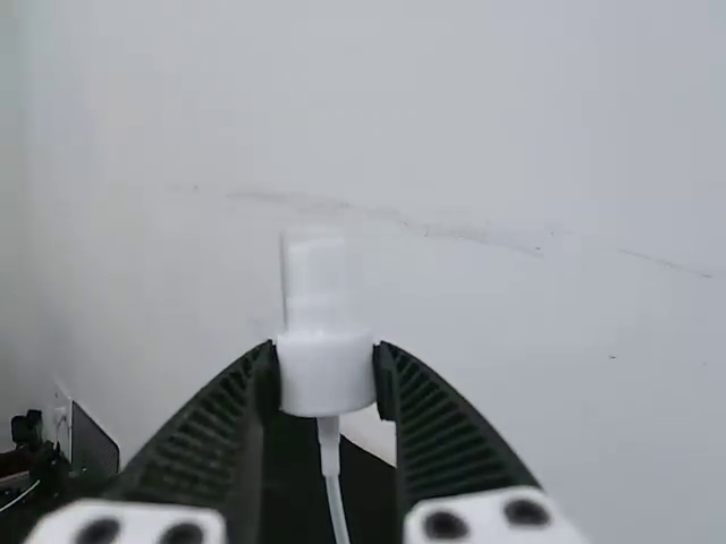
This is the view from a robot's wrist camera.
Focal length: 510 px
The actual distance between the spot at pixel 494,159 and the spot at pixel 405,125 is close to 0.091 meters.
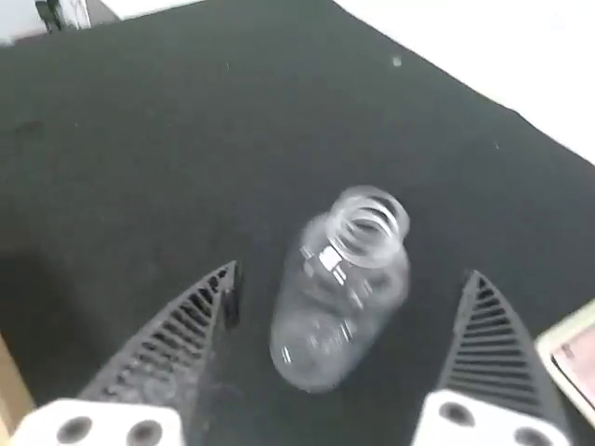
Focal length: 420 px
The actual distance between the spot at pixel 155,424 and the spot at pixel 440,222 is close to 0.239 meters.
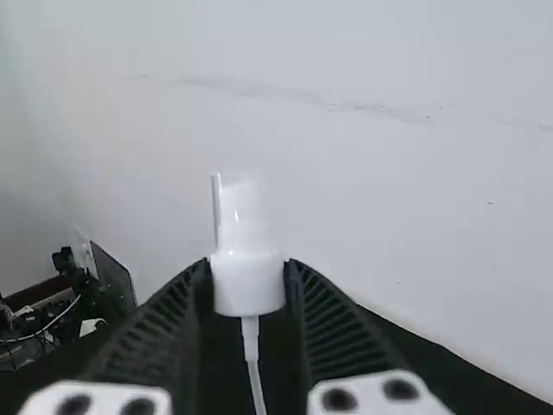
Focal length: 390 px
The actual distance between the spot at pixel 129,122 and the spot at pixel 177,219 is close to 0.213 meters.
